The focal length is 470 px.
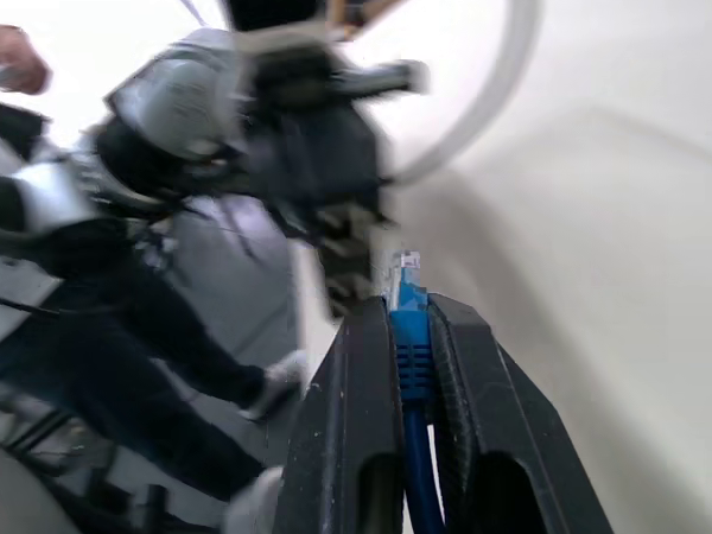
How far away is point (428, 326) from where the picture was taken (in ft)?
0.277

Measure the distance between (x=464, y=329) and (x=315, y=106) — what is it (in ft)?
0.387

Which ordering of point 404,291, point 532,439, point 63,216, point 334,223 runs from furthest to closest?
point 63,216 > point 334,223 > point 404,291 > point 532,439

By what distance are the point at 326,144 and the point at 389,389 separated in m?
0.103

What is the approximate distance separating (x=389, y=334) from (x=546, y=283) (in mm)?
156

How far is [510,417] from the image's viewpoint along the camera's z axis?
0.205 feet

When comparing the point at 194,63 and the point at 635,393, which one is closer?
the point at 635,393

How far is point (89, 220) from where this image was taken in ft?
0.949

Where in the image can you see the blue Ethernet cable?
[409,341]

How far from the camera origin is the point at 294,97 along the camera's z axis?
170 millimetres

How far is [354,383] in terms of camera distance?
0.214 ft

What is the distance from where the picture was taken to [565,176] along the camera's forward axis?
0.246 metres

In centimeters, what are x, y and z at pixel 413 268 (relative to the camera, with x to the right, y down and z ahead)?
(1.2, 0.0, 10.0)

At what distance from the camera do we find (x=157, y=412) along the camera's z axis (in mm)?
876

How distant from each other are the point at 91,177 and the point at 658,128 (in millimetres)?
319

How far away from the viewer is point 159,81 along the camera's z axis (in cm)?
23.8

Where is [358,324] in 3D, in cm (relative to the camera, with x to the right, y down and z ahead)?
(0.1, 0.9, 7.7)

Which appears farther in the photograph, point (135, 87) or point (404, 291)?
point (135, 87)
